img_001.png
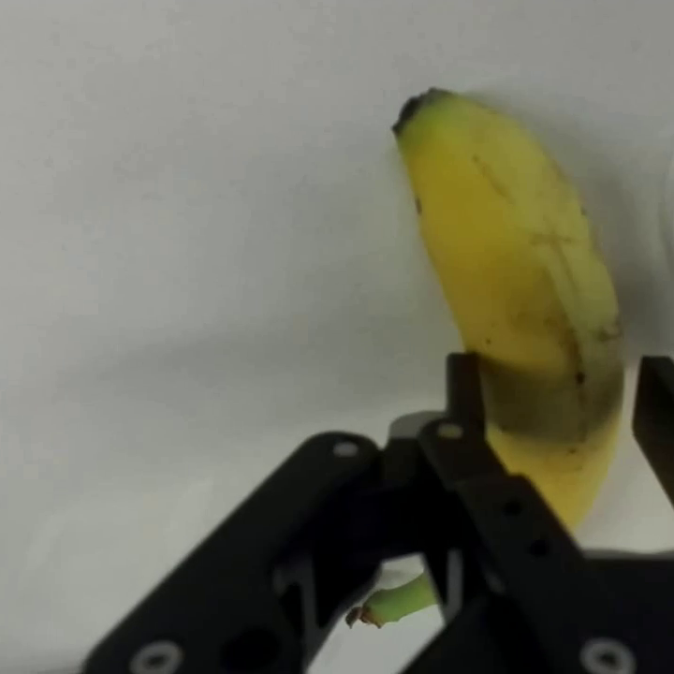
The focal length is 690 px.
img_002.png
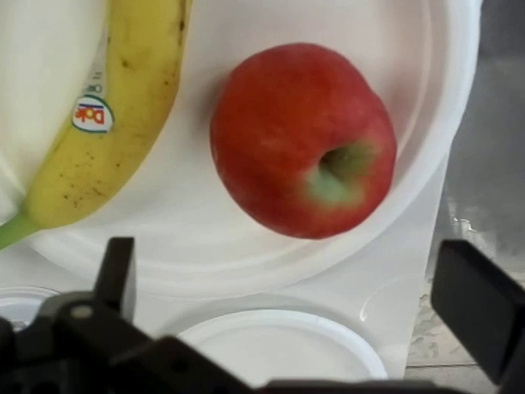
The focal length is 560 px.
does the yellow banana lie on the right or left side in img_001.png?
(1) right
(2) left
1
